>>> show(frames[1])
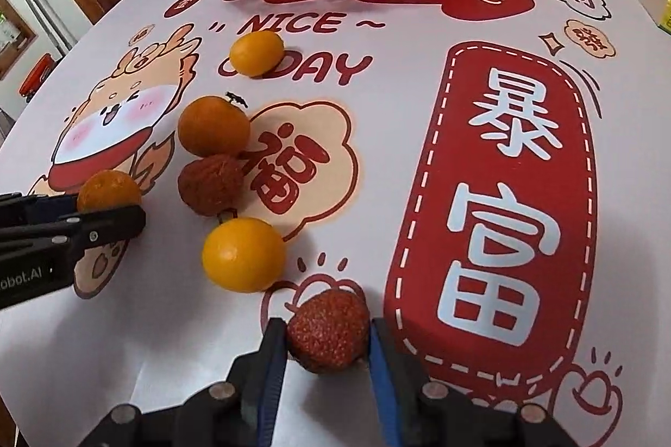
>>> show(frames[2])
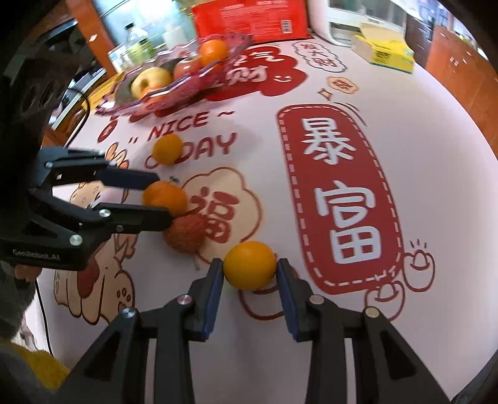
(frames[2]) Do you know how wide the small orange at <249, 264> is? 3.2 cm
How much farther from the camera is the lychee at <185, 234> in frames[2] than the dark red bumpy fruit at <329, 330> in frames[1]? 2.4 cm
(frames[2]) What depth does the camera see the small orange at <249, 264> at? 10.6 cm
